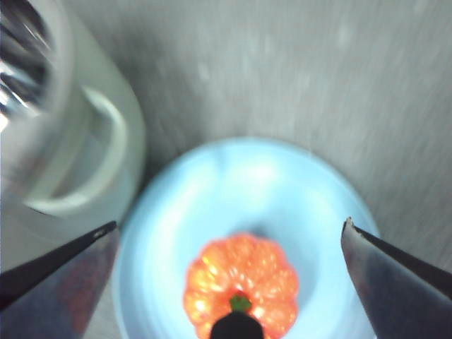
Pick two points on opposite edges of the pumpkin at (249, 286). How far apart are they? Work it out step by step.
True span ≈ 7.3 cm
Edge pixels: (186, 286), (298, 286)
Span in pixels = 298 - 186 = 112 px
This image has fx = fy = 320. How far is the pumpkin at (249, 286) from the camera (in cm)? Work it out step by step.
Distance = focal length · true span / span in pixels = 320 · 7.3 / 112 = 20.9 cm
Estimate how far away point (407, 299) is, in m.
0.092
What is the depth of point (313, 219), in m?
0.263
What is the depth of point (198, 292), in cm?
20.2
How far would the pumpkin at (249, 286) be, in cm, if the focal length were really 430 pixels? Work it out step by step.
Distance = focal length · true span / span in pixels = 430 · 7.3 / 112 = 28.0 cm
